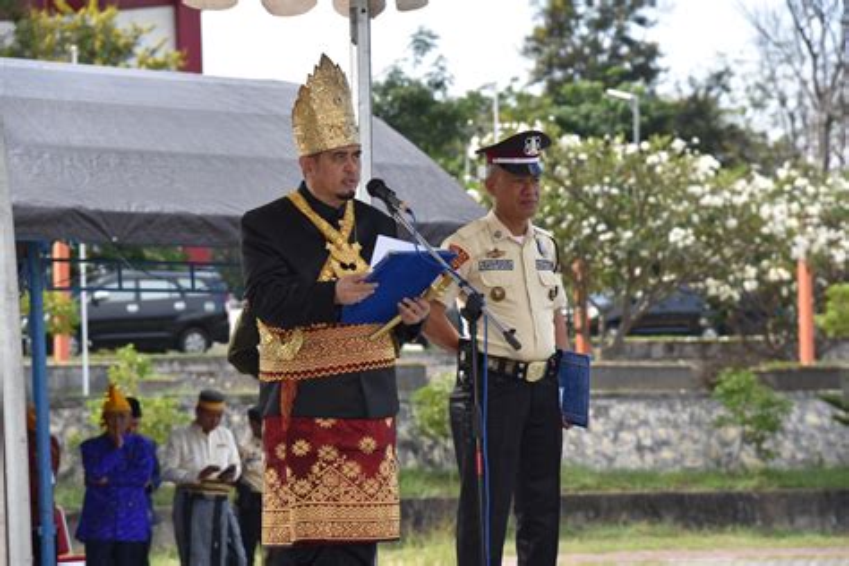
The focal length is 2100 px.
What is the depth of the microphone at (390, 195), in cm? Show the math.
Edges: (373, 177), (408, 213)
True size across the view: about 16.3 cm
Size in the image = sqrt((408 - 373)^2 + (213 - 177)^2) = 50 px
Depth = focal length * true size / size in the image = 2100 * 16.3 / 50 = 684.6 cm
